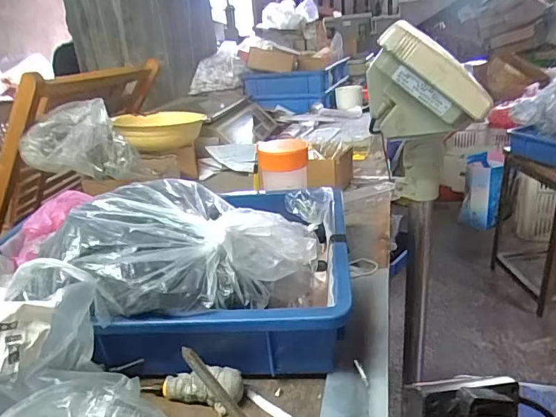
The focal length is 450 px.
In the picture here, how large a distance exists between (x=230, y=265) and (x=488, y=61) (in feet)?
8.158

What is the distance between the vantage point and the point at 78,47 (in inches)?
54.63

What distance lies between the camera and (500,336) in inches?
52.30

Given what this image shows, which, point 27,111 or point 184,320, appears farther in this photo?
point 27,111

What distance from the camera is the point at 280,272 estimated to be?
1.368ft

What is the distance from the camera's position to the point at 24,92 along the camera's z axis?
814 millimetres

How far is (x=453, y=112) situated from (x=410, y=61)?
0.081m

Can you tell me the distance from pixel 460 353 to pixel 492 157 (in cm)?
105.0

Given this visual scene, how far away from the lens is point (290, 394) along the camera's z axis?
1.267 ft

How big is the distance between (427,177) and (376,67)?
20.4cm

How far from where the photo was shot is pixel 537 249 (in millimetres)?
1663

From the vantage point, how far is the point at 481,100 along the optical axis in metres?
0.528

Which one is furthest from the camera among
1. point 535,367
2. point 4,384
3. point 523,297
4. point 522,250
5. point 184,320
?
point 522,250

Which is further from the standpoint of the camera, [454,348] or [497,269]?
[497,269]

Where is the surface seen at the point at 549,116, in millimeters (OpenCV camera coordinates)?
(805, -273, 1334)

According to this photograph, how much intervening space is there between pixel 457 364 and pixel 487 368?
75 mm

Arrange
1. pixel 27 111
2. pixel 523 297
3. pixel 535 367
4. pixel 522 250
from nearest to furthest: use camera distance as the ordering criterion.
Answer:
pixel 27 111 < pixel 535 367 < pixel 523 297 < pixel 522 250

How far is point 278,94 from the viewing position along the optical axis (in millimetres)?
1398

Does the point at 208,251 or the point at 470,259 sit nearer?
the point at 208,251

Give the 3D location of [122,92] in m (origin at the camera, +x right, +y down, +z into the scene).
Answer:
(-0.425, -0.317, 1.228)

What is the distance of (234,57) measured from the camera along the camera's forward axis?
1.468m

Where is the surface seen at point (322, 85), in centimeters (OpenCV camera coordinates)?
(13.8, -38.0, 139.4)

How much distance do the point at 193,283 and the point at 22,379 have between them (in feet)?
0.437
